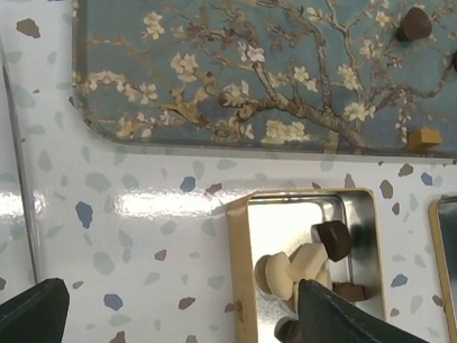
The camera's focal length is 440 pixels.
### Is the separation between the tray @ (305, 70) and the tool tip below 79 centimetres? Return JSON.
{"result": true}

